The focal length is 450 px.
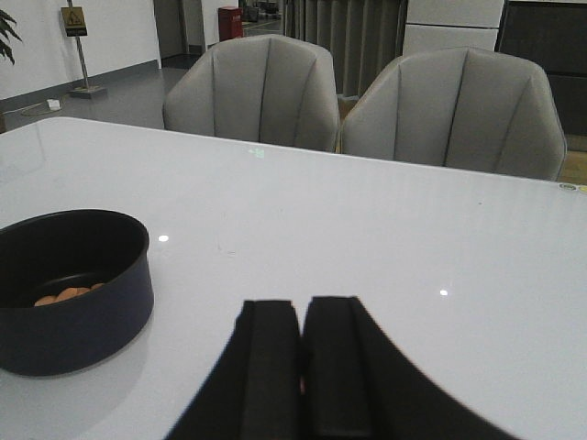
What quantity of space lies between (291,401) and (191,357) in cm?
37.8

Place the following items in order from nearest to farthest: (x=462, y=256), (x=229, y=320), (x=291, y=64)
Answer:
(x=229, y=320) → (x=462, y=256) → (x=291, y=64)

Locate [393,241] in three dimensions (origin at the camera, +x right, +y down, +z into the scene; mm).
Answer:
(138, 44, 614)

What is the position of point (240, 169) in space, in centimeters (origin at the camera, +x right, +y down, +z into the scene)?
(-9.3, -7.5, 83.3)

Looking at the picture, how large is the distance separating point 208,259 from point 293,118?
682 millimetres

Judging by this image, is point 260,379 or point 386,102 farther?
point 386,102

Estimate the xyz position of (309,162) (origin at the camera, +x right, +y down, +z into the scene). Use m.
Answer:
(0.035, -0.089, 0.859)

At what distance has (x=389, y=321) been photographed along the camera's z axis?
476 millimetres

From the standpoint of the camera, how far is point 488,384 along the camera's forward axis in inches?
15.93

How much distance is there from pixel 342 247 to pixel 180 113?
75.4 cm

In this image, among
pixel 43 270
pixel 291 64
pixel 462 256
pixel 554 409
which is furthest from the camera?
pixel 291 64

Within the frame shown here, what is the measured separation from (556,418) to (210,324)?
0.321 metres

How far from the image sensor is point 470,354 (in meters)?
0.436

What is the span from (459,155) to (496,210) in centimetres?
41.0

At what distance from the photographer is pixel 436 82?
1067mm

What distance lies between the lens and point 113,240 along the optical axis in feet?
1.702

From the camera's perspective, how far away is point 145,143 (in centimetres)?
94.9

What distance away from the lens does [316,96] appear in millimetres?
1103

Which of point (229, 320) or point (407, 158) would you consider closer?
point (229, 320)

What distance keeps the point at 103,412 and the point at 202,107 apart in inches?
37.35

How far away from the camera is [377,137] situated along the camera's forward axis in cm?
108.2

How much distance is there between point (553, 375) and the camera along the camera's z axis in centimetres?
41.3

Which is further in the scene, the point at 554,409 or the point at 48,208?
the point at 48,208
